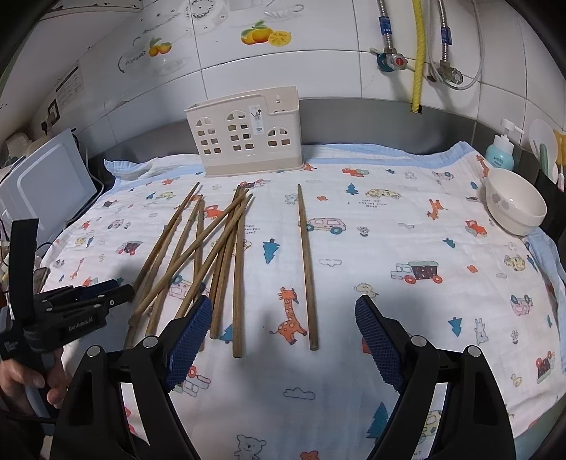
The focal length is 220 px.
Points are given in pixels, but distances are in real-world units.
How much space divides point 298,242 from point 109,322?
244 mm

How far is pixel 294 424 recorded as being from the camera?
10.9cm

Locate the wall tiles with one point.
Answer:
(318, 28)

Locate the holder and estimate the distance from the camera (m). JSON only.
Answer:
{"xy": [247, 134], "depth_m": 0.326}

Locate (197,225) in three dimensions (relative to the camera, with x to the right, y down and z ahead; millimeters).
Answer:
(-115, -20, 279)

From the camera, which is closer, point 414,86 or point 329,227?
point 329,227

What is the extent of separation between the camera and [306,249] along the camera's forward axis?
8.88 inches

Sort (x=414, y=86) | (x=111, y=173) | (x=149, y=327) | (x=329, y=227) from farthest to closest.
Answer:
1. (x=111, y=173)
2. (x=414, y=86)
3. (x=329, y=227)
4. (x=149, y=327)

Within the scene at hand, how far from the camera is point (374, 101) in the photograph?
1.138 feet

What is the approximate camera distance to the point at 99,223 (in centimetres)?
34.7

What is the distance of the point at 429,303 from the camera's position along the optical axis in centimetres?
16.0

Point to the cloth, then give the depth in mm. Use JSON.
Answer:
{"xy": [353, 247], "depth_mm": 221}

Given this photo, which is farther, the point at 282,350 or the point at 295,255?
the point at 295,255

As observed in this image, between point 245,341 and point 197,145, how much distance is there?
0.34 metres

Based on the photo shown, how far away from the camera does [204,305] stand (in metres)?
0.10

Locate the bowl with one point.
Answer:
[514, 207]

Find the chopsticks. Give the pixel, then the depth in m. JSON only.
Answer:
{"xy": [226, 255], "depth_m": 0.229}

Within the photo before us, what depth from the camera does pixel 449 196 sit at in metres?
0.27

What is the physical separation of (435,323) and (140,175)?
0.65m

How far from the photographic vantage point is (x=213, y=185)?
0.36 m

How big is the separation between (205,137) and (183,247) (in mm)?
207

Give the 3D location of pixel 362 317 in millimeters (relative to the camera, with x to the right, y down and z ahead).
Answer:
(42, 40, 104)
